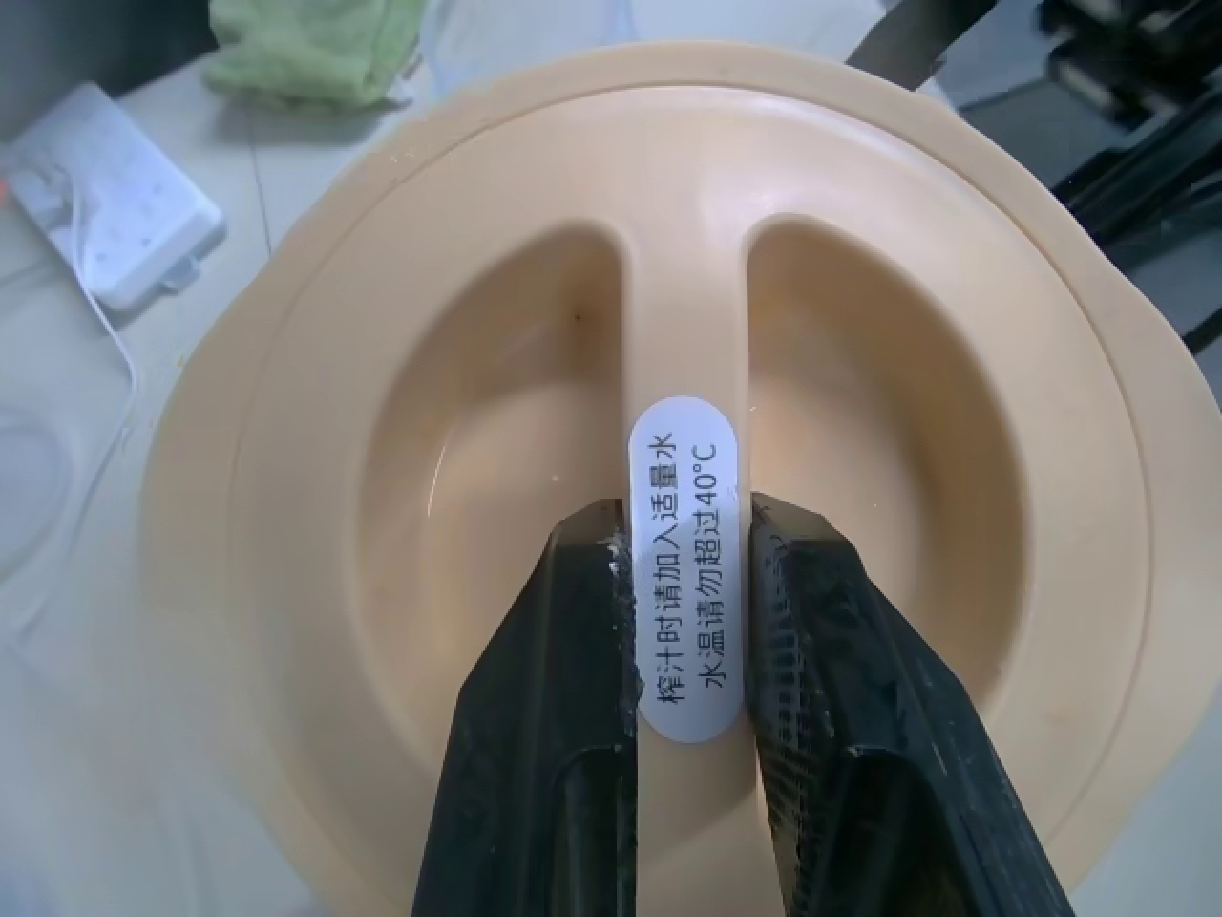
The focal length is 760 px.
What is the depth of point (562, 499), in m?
0.11
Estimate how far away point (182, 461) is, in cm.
10.0
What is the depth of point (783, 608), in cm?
7.4
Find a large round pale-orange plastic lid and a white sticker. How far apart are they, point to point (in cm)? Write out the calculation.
Large round pale-orange plastic lid: at (766, 234), depth ≈ 10.3 cm
White sticker: at (680, 444), depth ≈ 9.2 cm
Gap in the image plane ≈ 3.2 cm
Depth gap = 10.3 - 9.2 = 1.1 cm
Distance = √(gap in the image plane² + depth gap²) = √(3.2² + 1.1²) = 3.4 cm
